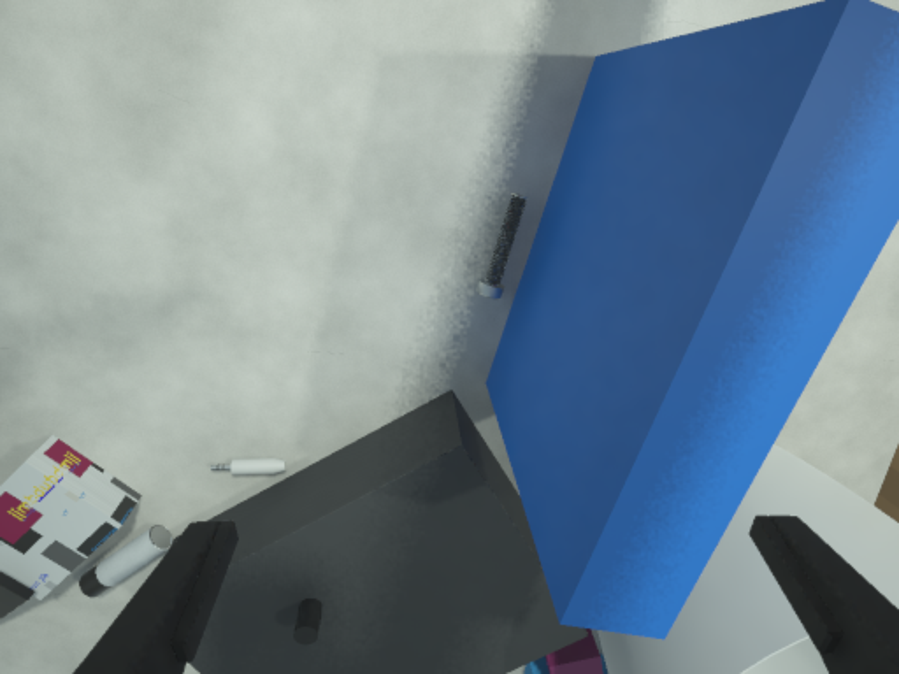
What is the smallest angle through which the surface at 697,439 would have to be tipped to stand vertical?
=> 90 deg
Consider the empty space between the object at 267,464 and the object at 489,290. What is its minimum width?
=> 168 mm
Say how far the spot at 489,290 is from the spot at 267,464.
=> 182 mm
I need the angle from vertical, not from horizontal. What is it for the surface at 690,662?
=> 1 deg
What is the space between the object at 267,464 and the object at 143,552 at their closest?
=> 61 mm
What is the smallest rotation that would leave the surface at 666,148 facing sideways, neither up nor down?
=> 0 deg
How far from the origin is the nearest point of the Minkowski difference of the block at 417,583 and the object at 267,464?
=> 8 mm
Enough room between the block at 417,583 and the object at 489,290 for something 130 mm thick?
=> No
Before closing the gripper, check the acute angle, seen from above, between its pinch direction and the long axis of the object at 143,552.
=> 35 deg
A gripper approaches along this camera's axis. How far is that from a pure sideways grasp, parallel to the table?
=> 67 deg
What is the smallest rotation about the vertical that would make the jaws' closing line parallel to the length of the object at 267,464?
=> 1 deg
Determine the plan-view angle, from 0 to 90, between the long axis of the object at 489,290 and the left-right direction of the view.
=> 74 deg
